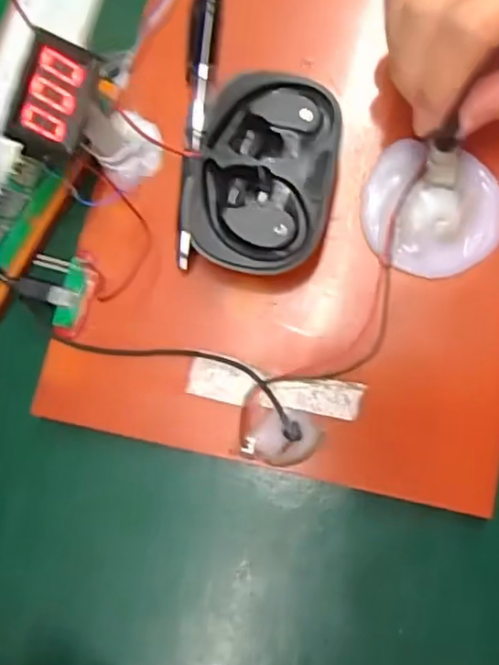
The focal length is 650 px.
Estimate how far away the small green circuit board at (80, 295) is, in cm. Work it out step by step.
Endpoints: (86, 259), (67, 329)
True size: about 3.3 cm
Apparent size = sqrt((86 - 67)^2 + (329 - 259)^2) = 73 px
Distance from the camera = focal length * true size / apparent size = 650 * 3.3 / 73 = 29.4 cm
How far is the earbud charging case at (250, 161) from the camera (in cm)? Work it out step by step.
Endpoints: (259, 71), (260, 276)
True size: about 9.1 cm
Apparent size = sqrt((260 - 259)^2 + (276 - 71)^2) = 205 px
Distance from the camera = focal length * true size / apparent size = 650 * 9.1 / 205 = 28.9 cm
